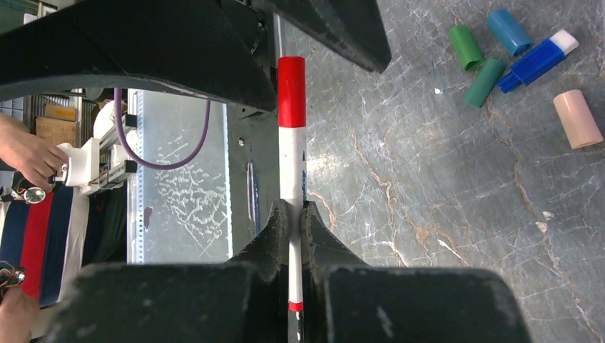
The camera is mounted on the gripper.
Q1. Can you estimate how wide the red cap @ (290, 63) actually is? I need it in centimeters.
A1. 1.2 cm

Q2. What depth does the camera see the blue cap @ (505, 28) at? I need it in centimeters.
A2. 18.8 cm

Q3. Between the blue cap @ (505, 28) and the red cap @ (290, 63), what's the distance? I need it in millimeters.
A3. 148 mm

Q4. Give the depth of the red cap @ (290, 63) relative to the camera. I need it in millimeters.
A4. 131 mm

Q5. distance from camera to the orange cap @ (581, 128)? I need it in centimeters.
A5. 16.2 cm

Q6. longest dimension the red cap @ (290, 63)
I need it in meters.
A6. 0.030 m

